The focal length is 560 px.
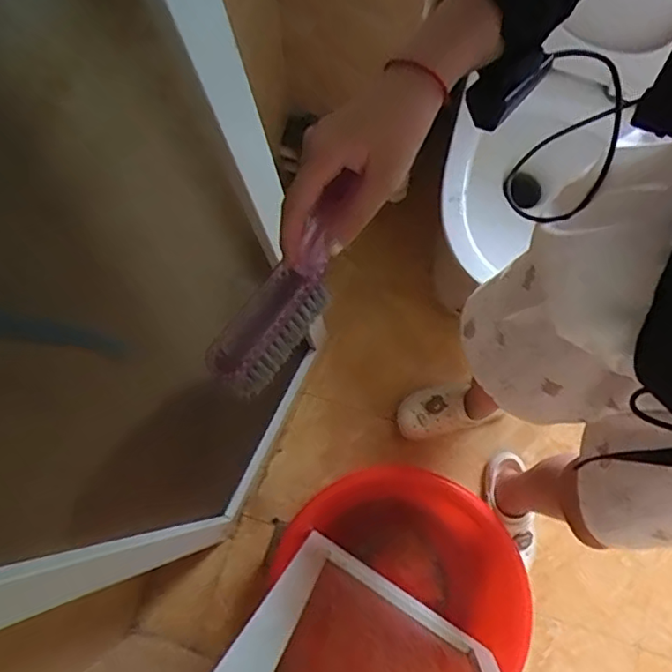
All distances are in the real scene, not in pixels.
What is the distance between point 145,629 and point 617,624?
0.973m

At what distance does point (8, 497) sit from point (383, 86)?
18.70 inches

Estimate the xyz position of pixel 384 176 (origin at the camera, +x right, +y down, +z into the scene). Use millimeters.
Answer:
(31, -102, 359)

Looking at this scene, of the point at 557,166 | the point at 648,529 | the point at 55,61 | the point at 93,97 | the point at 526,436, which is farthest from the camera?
the point at 526,436

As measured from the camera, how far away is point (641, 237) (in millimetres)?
422

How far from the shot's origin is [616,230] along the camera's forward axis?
17.21 inches

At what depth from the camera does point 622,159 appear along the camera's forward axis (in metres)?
0.466

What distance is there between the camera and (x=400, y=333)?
4.248 feet

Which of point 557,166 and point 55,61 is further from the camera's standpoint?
point 557,166

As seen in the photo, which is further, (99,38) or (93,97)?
(93,97)

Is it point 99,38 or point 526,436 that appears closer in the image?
point 99,38

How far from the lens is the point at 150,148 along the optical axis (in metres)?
0.601

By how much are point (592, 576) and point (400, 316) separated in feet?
2.247

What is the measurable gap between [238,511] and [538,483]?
616 millimetres

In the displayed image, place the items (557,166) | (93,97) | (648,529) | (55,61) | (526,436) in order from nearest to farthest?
(55,61) → (93,97) → (648,529) → (557,166) → (526,436)

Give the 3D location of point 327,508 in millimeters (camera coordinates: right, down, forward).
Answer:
(-17, 341, 1106)

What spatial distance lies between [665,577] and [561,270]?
3.388ft

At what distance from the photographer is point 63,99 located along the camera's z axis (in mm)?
403

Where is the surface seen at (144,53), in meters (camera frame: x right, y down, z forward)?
(-0.153, -0.226, 0.447)

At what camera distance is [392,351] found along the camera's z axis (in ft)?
4.256

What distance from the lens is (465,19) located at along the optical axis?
35.5cm

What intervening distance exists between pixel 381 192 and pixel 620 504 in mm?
491

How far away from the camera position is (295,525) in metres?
1.077
